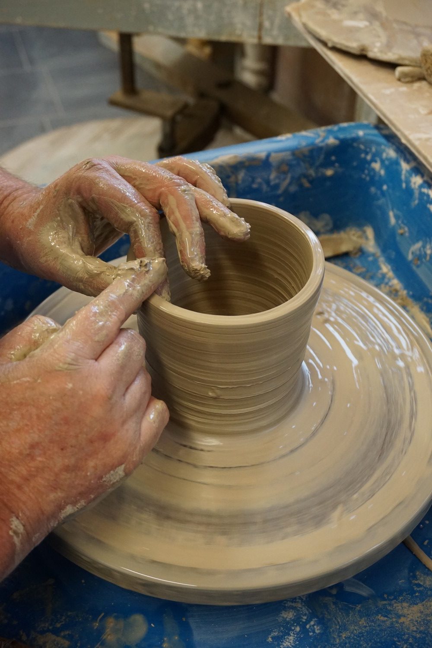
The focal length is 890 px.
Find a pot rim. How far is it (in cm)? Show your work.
Position in the image: (261, 315)
Opposite edges: (170, 317), (322, 249)
Apparent size = √((322 − 170)² + (317 − 249)²) = 167 px
Real size ≈ 9.8 cm
Distance from the camera = focal length × real size / apparent size = 890 × 9.8 / 167 = 52.2 cm
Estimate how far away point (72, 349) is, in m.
0.50
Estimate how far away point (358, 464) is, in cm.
57.6
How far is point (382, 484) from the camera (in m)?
0.57
